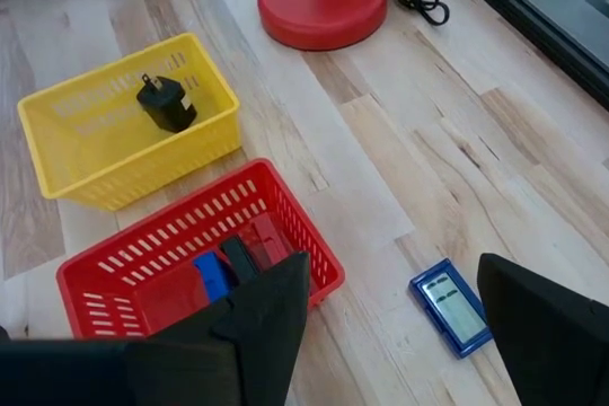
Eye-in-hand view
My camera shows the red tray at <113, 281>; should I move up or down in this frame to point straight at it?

Down.

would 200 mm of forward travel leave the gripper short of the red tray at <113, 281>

Nope.

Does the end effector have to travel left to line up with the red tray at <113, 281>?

Yep.

